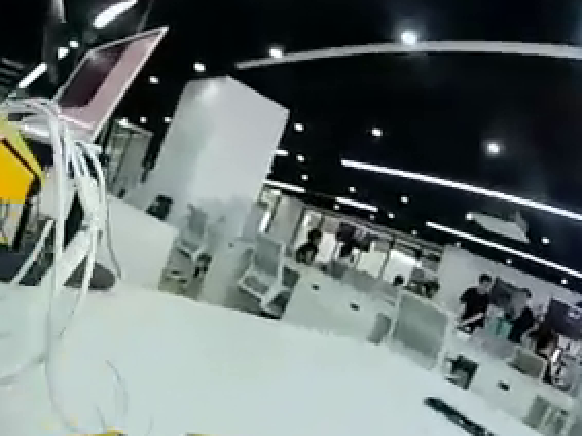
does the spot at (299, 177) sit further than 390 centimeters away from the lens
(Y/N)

Y.

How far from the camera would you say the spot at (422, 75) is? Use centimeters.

About 389.8 centimeters from the camera.

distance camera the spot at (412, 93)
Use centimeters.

Close to 429.0 centimeters.

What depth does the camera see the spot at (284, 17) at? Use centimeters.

Looks like 378.2 centimeters.

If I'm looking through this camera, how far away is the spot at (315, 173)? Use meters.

Around 6.145 meters.

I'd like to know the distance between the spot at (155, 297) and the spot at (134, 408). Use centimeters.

~38.5 centimeters

